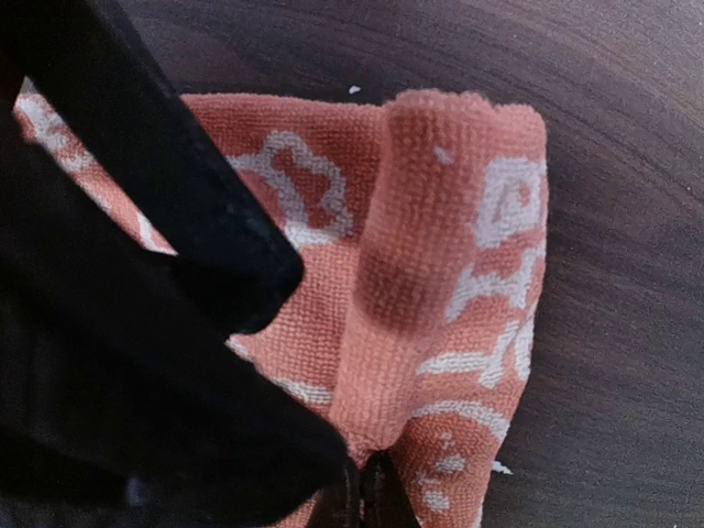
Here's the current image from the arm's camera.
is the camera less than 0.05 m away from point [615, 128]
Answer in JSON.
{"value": false}
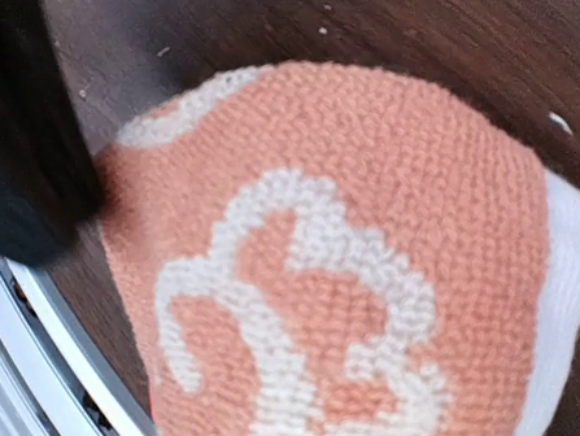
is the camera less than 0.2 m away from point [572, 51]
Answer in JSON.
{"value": true}
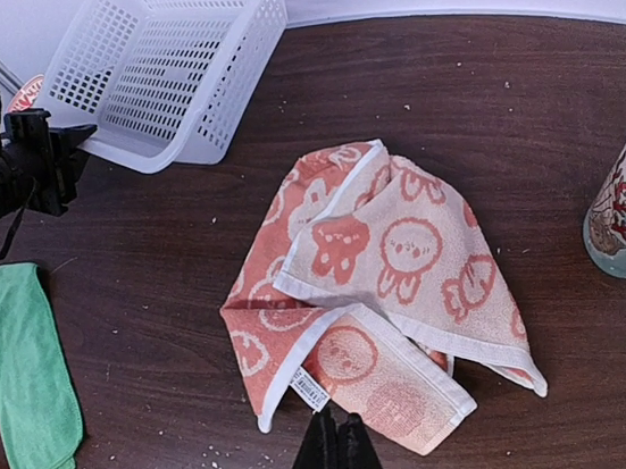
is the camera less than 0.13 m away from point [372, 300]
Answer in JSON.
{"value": false}
